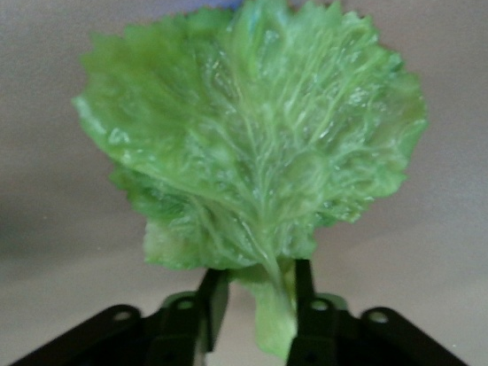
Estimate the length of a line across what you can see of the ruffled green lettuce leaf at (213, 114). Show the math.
Real size ≈ 10.8 cm
Edges: (96, 36), (360, 213)
Size in the image = √((360 - 96)² + (213 - 36)²) = 318 px
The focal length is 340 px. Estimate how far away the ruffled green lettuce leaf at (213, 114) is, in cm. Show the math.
Depth = focal length × real size / size in the image = 340 × 10.8 / 318 = 11.5 cm
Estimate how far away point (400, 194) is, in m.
0.16
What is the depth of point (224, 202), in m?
0.12
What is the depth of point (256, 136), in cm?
10.9
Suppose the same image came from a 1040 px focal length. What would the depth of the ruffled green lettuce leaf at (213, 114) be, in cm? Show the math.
Depth = focal length × real size / size in the image = 1040 × 10.8 / 318 = 35.3 cm
